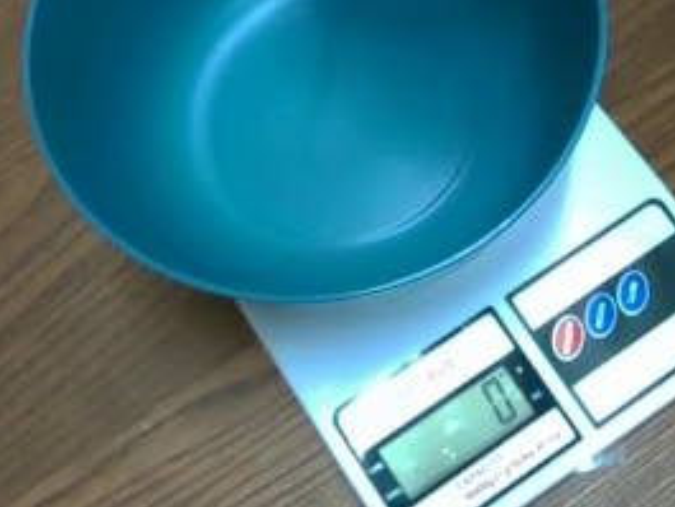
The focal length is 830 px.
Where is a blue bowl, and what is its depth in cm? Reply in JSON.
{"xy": [317, 34], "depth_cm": 30.8}
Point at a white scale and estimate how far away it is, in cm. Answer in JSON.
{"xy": [475, 375], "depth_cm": 29.0}
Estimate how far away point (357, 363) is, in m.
0.291
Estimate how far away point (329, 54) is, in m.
0.306
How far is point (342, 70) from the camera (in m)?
0.305
